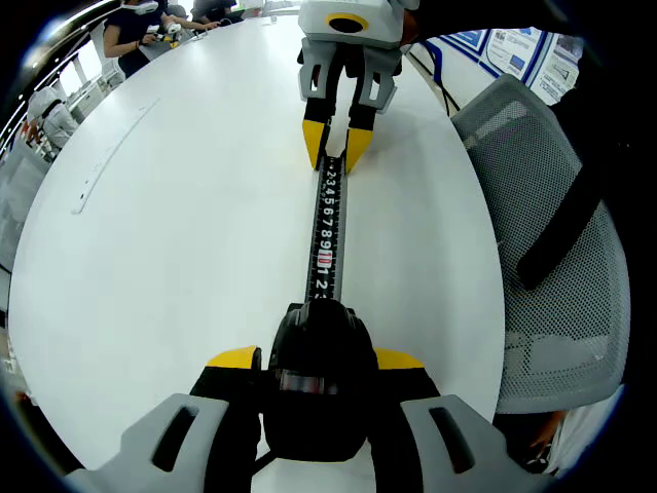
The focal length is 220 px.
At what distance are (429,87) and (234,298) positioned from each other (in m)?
0.523

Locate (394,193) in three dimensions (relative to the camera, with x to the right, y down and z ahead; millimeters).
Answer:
(65, -53, 205)

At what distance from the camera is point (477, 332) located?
156mm

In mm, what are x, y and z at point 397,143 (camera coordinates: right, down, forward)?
(85, -128, 239)

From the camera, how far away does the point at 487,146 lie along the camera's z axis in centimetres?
26.6

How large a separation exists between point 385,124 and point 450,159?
99 millimetres

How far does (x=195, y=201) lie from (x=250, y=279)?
0.103 m

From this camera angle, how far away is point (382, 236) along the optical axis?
0.184 m

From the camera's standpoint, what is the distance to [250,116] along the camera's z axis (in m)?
0.243

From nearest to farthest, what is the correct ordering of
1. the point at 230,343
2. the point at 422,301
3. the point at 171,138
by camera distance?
the point at 230,343
the point at 422,301
the point at 171,138

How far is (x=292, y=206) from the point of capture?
0.189 m

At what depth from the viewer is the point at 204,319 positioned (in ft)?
0.471

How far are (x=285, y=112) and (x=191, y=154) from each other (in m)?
0.133

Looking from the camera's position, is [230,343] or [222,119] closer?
[230,343]

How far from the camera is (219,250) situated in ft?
0.550

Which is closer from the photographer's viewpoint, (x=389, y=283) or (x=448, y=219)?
(x=389, y=283)

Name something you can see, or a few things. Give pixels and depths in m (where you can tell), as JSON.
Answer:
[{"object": "grey mesh chair", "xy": [544, 257]}, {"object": "dark blade", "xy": [327, 231], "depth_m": 0.173}, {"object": "black tape measure case", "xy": [321, 374], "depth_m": 0.067}]

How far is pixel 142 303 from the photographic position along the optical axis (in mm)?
140
